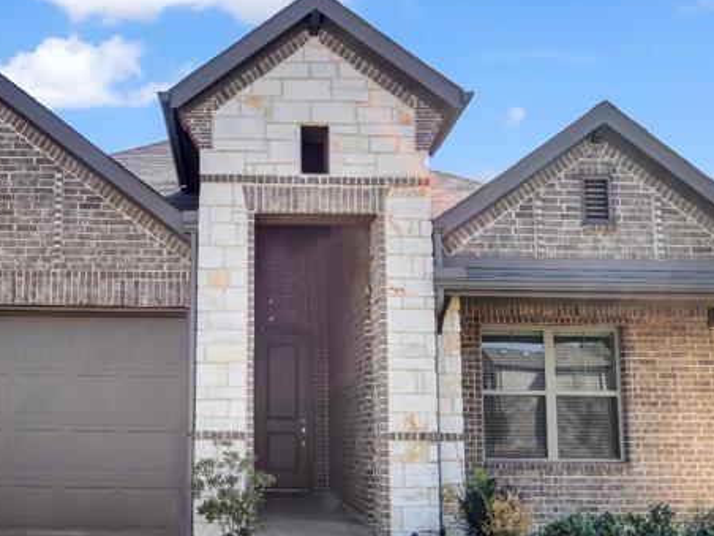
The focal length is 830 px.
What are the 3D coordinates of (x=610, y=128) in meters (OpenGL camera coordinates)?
(3.11, 1.70, -11.09)

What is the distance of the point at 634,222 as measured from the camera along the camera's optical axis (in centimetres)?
1104

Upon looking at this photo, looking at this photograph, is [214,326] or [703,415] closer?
[214,326]

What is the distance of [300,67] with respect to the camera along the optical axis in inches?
408

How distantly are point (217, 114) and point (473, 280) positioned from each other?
11.9ft

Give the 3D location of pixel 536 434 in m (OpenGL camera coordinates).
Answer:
(2.28, -2.17, -10.99)

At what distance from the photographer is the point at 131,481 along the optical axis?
9.35m

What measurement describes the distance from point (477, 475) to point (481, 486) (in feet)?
0.58

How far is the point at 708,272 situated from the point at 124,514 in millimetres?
7626

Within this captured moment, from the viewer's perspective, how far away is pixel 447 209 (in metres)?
11.6

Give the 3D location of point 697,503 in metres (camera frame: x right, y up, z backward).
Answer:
(4.25, -3.01, -10.97)

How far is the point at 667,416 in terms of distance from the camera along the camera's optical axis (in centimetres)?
1116

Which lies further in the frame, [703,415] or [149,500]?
[703,415]

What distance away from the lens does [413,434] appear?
9589 mm

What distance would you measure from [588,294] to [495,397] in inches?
70.9

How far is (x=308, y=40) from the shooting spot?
34.3 ft

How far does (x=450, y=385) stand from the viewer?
9991 millimetres

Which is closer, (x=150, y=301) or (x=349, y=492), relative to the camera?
(x=150, y=301)

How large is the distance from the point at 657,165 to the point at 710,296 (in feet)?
5.79

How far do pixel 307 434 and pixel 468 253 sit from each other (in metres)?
5.47

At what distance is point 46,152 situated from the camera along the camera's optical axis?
32.3 ft
